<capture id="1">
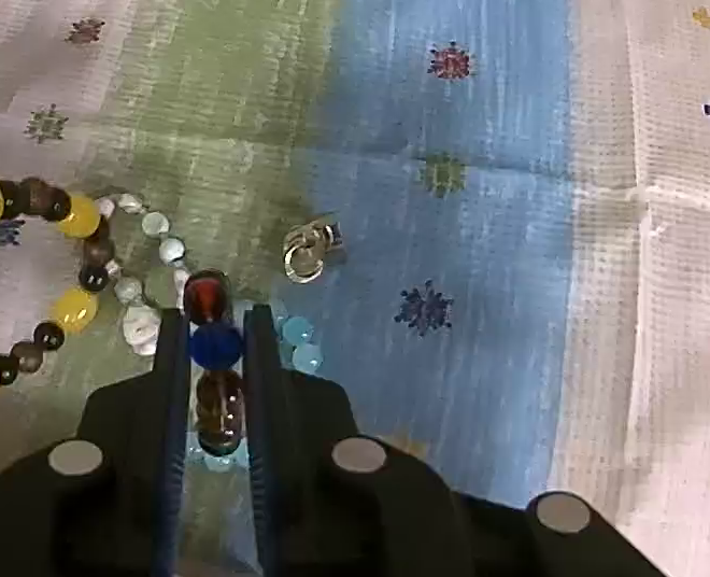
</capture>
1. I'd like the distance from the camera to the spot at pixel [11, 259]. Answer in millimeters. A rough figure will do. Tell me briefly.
Somewhere near 265mm.
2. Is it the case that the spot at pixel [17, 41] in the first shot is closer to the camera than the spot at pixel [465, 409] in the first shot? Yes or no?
no
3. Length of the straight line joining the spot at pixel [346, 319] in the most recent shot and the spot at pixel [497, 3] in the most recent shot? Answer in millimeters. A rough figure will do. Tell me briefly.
Looks like 175mm.
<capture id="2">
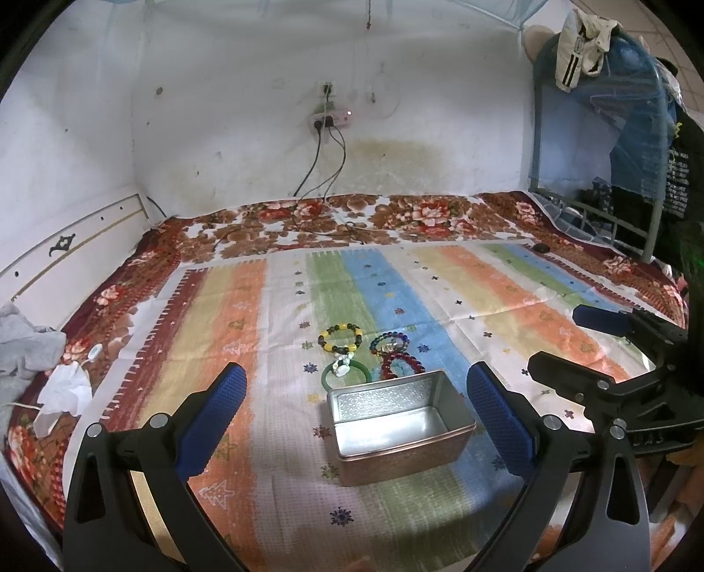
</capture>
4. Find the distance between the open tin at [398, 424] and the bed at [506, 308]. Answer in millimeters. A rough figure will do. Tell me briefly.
That's roughly 391mm.
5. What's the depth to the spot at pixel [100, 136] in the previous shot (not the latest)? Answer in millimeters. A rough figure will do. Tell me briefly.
Looks like 285mm.
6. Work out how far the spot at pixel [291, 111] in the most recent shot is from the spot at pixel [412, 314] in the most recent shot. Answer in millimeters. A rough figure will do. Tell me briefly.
Around 1016mm.
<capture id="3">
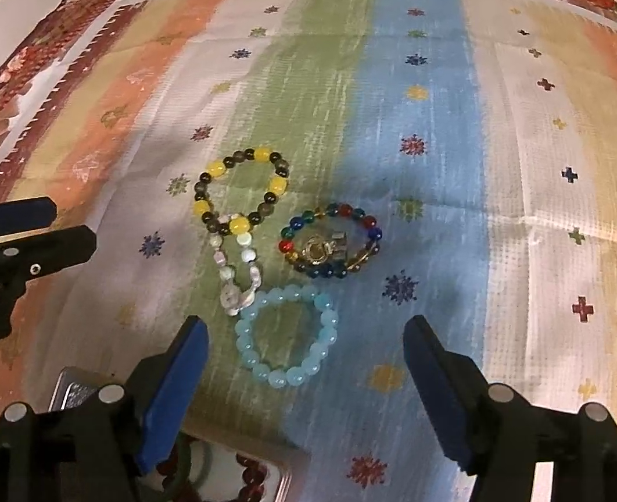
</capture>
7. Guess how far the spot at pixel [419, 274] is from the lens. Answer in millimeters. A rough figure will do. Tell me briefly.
Its depth is about 226mm.
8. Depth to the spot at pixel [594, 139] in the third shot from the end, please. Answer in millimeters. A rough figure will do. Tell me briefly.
282mm.
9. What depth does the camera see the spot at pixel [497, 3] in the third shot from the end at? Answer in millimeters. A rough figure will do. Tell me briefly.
Approximately 305mm.
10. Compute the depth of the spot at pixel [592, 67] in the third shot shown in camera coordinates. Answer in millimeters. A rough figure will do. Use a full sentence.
The camera is 287mm from the spot at pixel [592, 67] in the third shot shown.
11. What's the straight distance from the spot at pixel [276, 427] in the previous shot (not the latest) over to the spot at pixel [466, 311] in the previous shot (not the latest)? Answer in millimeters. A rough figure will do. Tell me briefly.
425mm
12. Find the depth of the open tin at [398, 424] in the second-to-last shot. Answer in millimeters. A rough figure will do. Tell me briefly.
The depth is 307mm.
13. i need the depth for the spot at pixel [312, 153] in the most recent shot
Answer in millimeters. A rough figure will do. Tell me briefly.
The depth is 278mm.
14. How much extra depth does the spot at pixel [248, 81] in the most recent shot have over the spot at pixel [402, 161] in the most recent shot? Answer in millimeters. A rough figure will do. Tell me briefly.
It's 64mm deeper.
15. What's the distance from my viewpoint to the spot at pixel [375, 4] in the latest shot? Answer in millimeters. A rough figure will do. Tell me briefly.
Roughly 367mm from the viewpoint.
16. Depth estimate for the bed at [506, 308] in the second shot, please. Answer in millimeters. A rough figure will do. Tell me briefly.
Depth: 543mm.
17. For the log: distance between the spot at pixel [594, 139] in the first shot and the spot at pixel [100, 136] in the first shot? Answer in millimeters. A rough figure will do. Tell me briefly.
Looks like 228mm.
